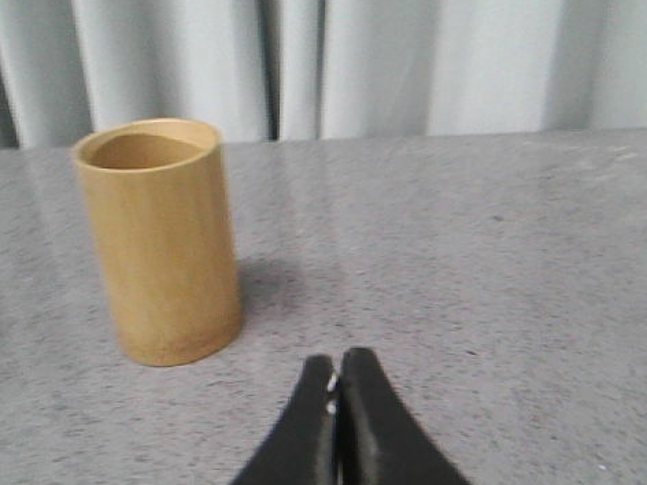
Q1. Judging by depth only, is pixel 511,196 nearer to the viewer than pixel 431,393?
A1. No

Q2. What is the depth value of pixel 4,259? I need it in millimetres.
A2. Roughly 531 mm

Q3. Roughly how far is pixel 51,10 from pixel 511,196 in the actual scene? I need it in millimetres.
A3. Roughly 498 mm

